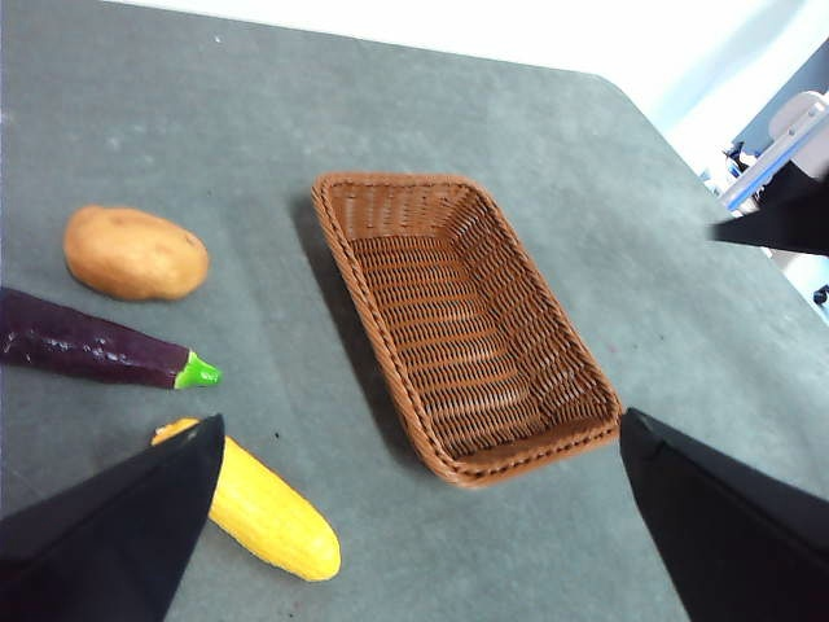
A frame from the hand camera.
- To crop away whatever lies beyond the eggplant, on the side opposite the yellow corn cob, which edge of the image would you trim, right or left?
- Left.
- Sideways bump of the eggplant with the gripper: leading edge is left or right, camera view?
- Left.
- If the picture were rotated 90 degrees to the left, would the yellow corn cob sit below or above the brown potato?
- Above.
- Would taping a card over the right half of the image leave the brown potato mostly uncovered?
- Yes.
- Turn the image a quarter turn anticlockwise: which of the yellow corn cob or the brown potato is then nearer the right-hand edge?
- The yellow corn cob.
